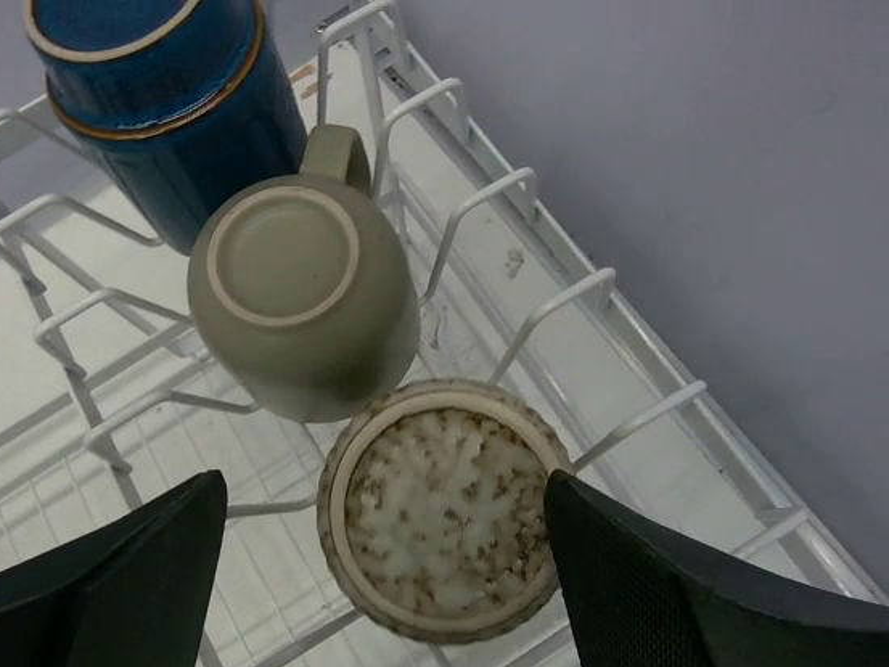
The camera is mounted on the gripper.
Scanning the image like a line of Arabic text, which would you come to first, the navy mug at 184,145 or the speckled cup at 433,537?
The speckled cup
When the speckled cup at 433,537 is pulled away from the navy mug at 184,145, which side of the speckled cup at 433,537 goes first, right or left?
Right
